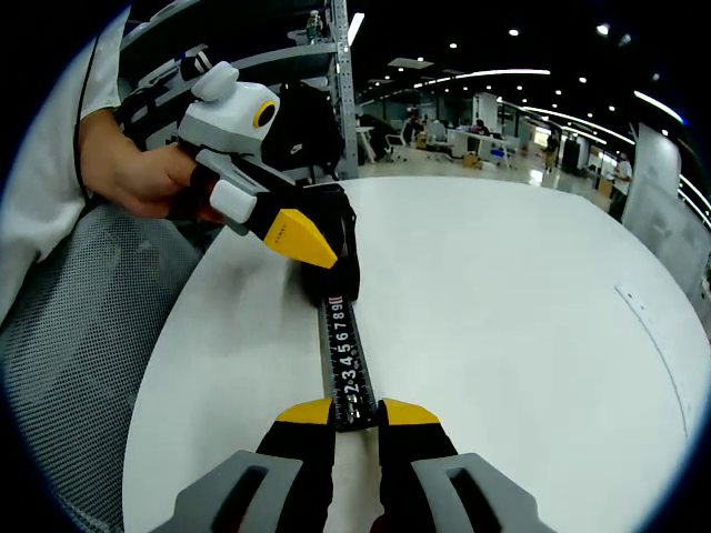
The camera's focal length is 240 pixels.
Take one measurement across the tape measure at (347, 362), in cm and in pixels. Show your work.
True size ≈ 2.5 cm
Opposite edges: (327, 366), (365, 359)
Size in pixels = √((365 - 327)² + (366 - 359)²) = 39 px
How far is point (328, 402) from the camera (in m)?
0.095
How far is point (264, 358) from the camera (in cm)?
16.2
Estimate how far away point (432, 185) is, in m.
0.472
